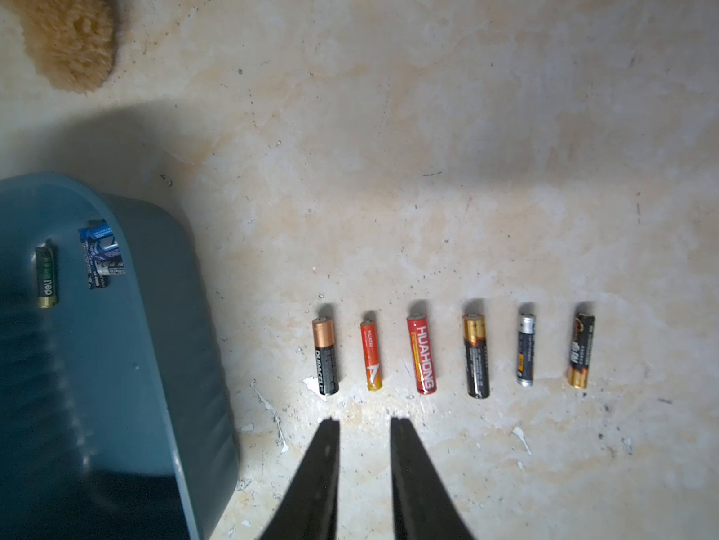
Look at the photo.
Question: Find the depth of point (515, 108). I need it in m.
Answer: Roughly 0.19m.

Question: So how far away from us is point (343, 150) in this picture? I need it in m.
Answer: Roughly 0.20m.

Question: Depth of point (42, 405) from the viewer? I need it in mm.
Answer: Roughly 224mm.

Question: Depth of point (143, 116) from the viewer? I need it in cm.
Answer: Roughly 21cm.

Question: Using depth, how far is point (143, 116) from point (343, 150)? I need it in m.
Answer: Roughly 0.15m.

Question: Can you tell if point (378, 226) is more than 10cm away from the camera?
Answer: Yes.

